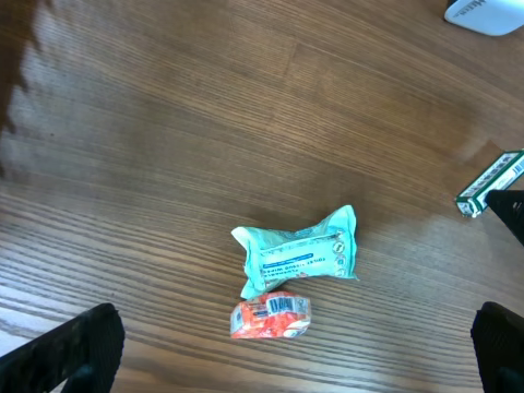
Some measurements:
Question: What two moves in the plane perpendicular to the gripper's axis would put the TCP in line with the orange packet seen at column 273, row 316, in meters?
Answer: Left by 0.025 m; down by 0.172 m

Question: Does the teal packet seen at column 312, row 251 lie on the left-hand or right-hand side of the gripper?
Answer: Right

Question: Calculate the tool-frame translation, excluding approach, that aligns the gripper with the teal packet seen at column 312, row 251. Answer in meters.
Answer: Right by 0.012 m; down by 0.122 m

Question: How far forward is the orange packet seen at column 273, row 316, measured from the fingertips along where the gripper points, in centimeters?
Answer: 17.7 cm

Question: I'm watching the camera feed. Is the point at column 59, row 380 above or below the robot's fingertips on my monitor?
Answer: Below

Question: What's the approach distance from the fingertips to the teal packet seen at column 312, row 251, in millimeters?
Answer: 208 mm

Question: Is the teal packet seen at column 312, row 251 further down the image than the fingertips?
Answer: No

